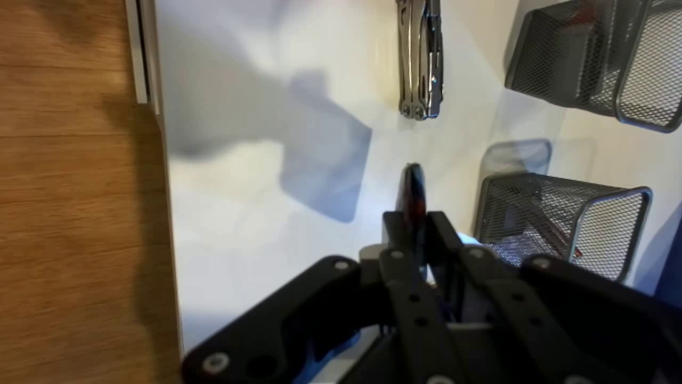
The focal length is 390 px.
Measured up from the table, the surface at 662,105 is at 11.1 centimetres.
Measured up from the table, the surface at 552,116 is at 0.0 centimetres.
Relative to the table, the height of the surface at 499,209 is 2.6 centimetres.
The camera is 26.2 centimetres above the table.
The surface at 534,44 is 1.8 centimetres above the table.
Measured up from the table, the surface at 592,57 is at 7.6 centimetres.
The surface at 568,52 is 5.5 centimetres above the table.
